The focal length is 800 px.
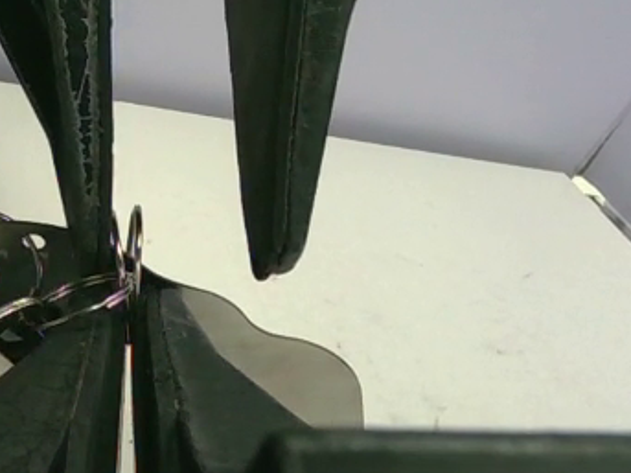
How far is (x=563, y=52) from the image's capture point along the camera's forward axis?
91.2 cm

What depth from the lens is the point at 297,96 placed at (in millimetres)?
124

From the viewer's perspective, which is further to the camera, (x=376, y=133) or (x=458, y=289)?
(x=376, y=133)

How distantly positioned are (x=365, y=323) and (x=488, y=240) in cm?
23.1

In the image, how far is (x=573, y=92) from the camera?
0.961 meters

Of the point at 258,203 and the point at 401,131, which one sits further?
the point at 401,131

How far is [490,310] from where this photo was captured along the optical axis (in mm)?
697

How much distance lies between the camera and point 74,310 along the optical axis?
0.122 meters

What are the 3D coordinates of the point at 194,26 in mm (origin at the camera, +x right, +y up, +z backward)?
(-112, 195, -732)

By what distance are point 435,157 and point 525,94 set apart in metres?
0.129

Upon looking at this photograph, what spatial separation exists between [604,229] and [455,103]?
0.203 metres

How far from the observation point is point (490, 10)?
2.762 ft

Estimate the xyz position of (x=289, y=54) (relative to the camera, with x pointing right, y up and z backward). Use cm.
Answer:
(-0.4, 2.8, -12.3)

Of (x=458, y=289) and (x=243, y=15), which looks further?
(x=458, y=289)

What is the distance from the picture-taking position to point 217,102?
0.795m

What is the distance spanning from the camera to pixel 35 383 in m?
0.091

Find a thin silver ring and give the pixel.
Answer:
(131, 247)

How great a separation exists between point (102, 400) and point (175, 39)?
68.0 cm
